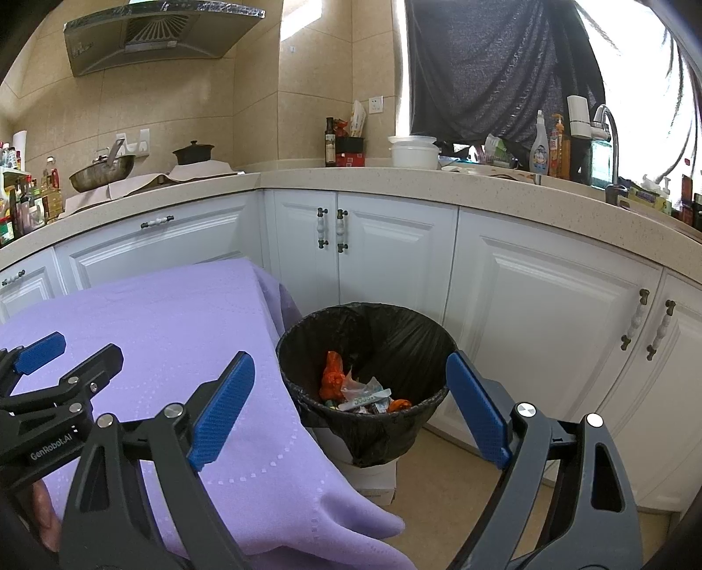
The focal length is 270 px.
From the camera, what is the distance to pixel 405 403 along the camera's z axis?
15.31 inches

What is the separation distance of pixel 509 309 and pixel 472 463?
0.527 m

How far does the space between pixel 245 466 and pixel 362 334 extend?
1.243ft

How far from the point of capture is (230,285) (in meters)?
0.411

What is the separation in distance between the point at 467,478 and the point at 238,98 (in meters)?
1.873

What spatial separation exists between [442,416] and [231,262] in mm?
699

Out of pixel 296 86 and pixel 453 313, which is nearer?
pixel 453 313

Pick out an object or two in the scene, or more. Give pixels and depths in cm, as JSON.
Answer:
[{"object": "beige counter", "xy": [483, 183], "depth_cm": 40.3}, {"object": "white box", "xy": [373, 475], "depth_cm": 40.5}, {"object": "black bag", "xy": [395, 333], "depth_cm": 48.5}]

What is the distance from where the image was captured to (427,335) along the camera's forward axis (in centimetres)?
44.3

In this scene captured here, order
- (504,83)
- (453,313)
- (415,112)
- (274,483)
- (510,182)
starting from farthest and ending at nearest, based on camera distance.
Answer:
(415,112) > (504,83) > (453,313) > (510,182) > (274,483)

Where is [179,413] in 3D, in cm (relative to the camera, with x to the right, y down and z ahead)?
(-5.5, 4.2, 6.7)

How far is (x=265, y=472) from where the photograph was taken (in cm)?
14.2

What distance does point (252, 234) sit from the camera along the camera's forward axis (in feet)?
3.160

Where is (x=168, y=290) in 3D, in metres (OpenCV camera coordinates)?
(-0.318, 0.011, 0.393)

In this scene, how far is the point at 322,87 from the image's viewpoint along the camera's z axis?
1004mm

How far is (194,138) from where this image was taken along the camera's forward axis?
1075 millimetres

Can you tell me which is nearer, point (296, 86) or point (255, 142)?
point (296, 86)

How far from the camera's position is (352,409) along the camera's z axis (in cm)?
42.7
